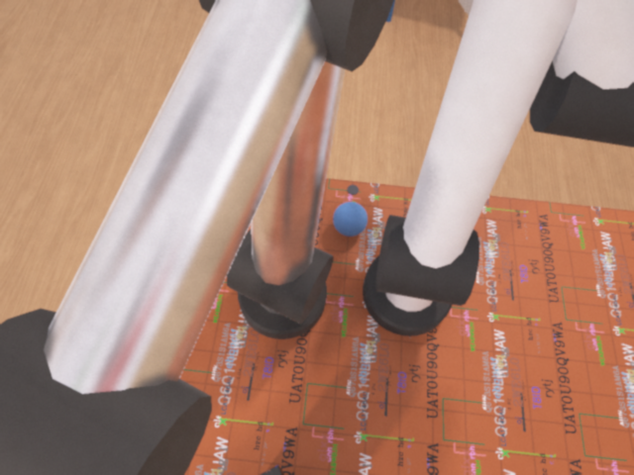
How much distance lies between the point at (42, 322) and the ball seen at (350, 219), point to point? 21.4 in
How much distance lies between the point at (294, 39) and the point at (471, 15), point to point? 8.3 in
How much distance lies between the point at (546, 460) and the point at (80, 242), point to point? 63.5 in
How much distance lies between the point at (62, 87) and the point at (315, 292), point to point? 75.7 in
